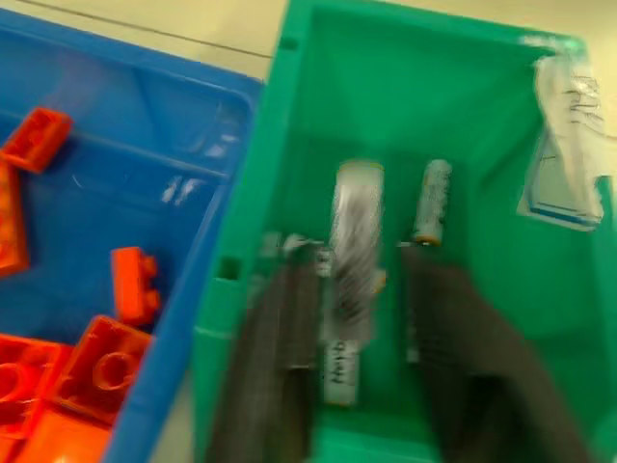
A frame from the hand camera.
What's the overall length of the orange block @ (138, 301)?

roughly 3.6 centimetres

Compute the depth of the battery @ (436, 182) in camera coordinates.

roughly 20.7 centimetres

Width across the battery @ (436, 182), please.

roughly 1.4 centimetres

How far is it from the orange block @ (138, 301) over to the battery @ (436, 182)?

roughly 16.1 centimetres

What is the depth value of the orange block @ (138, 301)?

roughly 16.3 centimetres

